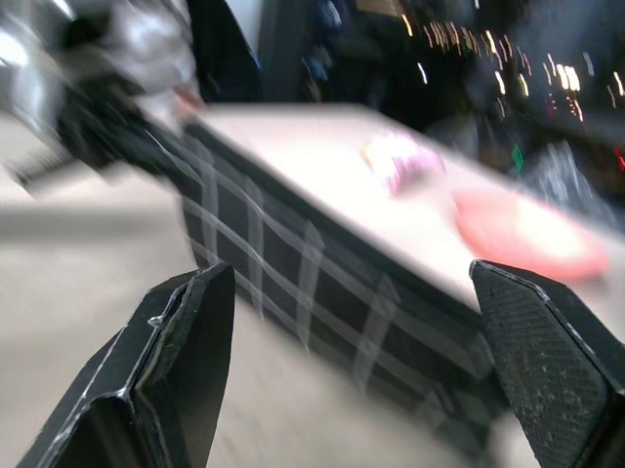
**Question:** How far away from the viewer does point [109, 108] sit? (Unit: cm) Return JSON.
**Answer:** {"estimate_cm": 22.1}

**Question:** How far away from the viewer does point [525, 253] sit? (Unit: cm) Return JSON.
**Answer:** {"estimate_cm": 41.5}

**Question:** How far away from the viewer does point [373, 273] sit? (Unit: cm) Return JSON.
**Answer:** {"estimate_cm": 15.6}

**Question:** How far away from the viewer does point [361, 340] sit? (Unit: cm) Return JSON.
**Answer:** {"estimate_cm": 18.1}

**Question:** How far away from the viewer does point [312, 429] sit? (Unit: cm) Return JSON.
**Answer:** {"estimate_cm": 21.3}

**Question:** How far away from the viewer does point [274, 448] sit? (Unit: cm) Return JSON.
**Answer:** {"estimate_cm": 20.2}

